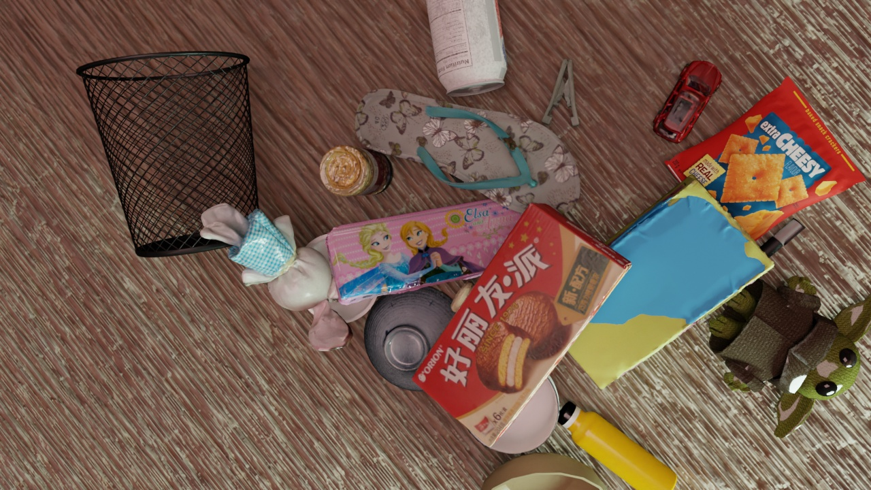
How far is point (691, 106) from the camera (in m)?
0.66
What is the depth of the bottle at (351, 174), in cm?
72.2
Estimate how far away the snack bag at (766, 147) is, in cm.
66.3
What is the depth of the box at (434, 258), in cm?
70.1
